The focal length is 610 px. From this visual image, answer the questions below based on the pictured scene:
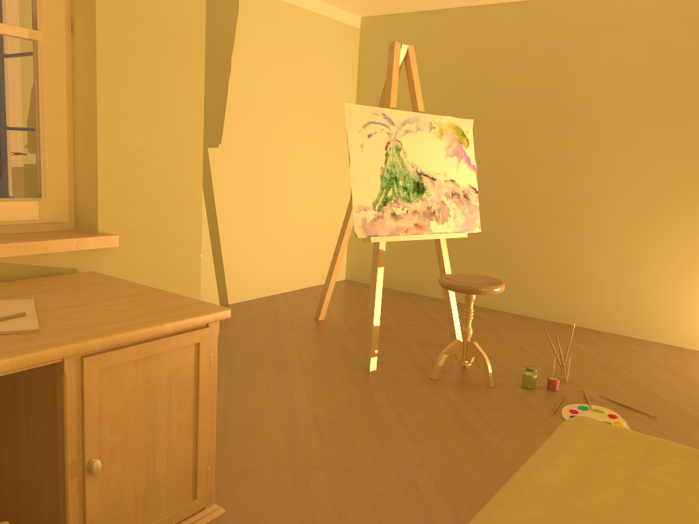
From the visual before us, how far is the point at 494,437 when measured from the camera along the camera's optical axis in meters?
2.61

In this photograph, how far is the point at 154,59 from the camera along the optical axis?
217 cm

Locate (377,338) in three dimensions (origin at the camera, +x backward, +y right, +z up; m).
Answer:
(-3.38, 0.16, -0.42)

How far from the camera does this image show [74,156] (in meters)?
2.13

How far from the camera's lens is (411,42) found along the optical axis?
16.9 ft

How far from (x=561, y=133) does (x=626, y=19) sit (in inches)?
33.8

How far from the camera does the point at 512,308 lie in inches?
192

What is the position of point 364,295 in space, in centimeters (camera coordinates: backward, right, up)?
(-518, 13, -29)

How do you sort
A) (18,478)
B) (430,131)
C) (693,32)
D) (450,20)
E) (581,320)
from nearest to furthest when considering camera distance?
(18,478) → (430,131) → (693,32) → (581,320) → (450,20)

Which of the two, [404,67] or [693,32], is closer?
[693,32]

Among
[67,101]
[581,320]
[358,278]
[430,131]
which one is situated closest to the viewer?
[67,101]

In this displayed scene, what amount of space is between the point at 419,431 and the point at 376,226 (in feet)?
3.81

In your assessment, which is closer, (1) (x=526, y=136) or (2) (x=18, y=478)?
(2) (x=18, y=478)

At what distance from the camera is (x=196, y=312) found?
63.6 inches

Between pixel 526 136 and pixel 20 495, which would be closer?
pixel 20 495

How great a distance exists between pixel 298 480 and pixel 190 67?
1.59 m

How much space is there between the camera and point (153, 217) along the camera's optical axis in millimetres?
2269

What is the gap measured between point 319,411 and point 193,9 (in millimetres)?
1768

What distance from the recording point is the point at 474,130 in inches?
193

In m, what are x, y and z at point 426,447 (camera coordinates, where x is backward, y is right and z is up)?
(-2.49, 0.32, -0.76)

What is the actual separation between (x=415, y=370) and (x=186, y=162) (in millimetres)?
1760

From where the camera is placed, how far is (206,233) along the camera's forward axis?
4.32 m

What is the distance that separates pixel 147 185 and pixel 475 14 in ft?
11.6
